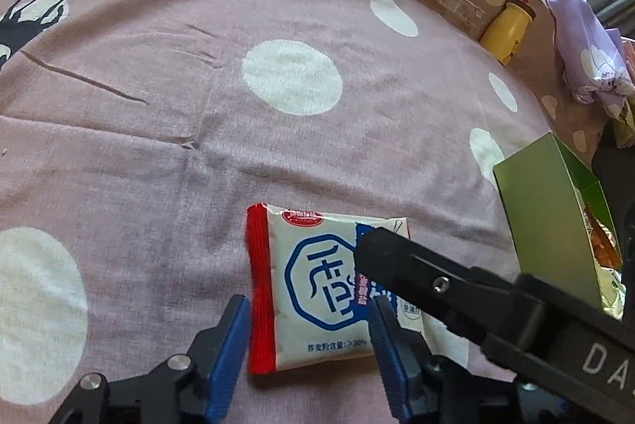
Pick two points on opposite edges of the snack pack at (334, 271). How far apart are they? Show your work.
Real size ~ 6.2 cm
Endpoints: (333, 214), (336, 358)
Size in pixels = sqrt((336 - 333)**2 + (358 - 214)**2) = 144 px
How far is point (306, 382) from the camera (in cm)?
11.8
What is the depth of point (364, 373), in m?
0.13
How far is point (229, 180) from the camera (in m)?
0.14
